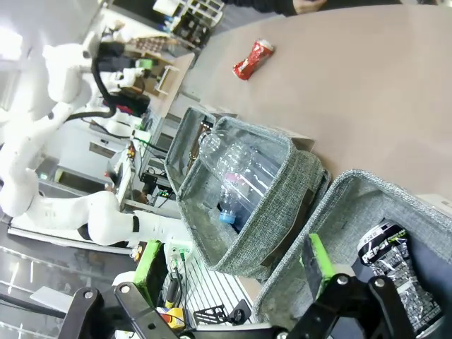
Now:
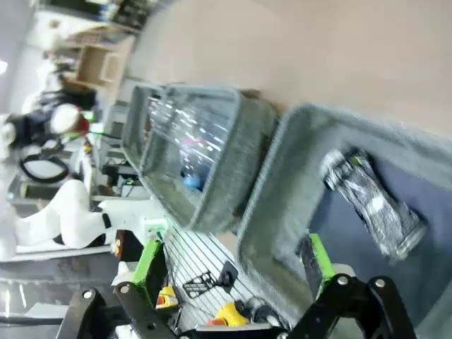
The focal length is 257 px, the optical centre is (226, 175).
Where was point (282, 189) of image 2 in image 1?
hidden
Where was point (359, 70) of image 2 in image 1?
[414, 142]
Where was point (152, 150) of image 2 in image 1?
[194, 176]
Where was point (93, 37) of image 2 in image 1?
[154, 45]
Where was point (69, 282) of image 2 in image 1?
[81, 273]
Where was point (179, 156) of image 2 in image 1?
[219, 189]
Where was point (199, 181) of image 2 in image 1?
[234, 218]
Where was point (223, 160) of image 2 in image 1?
[263, 209]
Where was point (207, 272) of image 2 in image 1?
[221, 306]
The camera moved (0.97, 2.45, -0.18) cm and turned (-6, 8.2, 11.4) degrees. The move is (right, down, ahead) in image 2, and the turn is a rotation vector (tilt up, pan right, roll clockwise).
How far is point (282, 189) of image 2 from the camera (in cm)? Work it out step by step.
In image 1: hidden, so can't triangulate
Estimated depth ≈ 33.0 cm
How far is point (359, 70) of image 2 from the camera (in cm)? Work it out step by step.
In image 1: (414, 142)
Lens distortion: too large to triangulate
Estimated depth ≈ 28.9 cm
